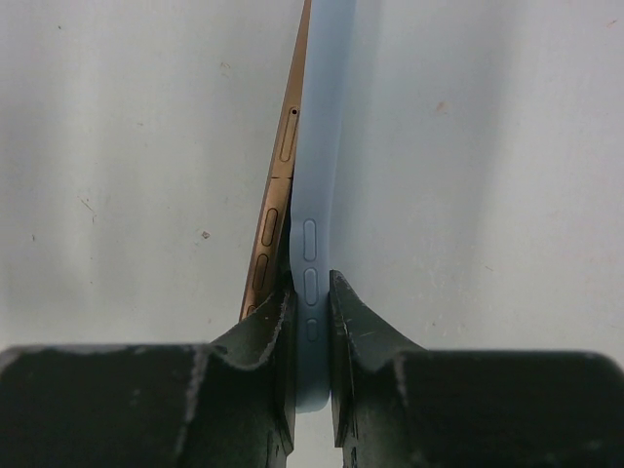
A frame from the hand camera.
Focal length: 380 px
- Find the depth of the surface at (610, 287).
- approx. 0.170 metres
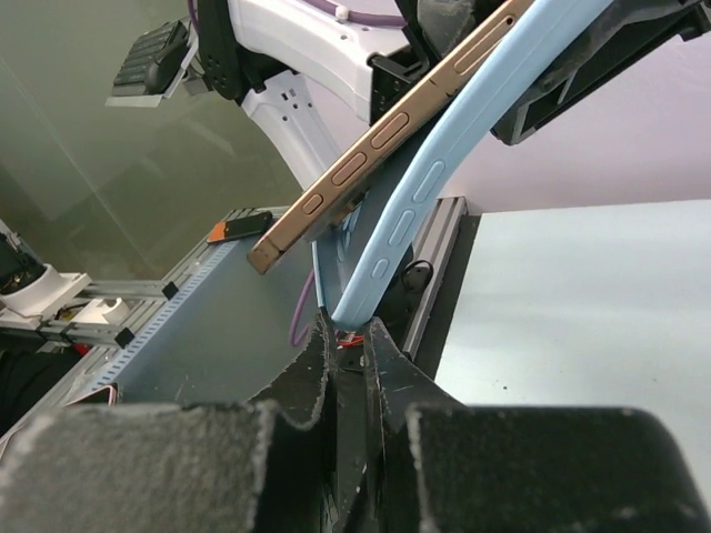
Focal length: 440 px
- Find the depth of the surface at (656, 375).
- approx. 0.412 metres
